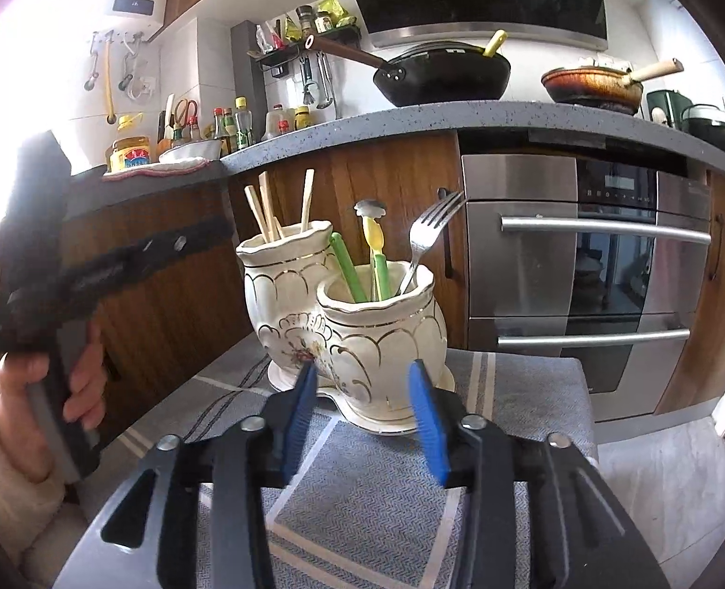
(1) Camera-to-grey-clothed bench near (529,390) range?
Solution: Approximately 22.0 centimeters.
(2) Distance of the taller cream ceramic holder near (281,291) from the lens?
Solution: Approximately 20.8 centimeters.
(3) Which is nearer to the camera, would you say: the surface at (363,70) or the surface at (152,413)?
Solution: The surface at (152,413).
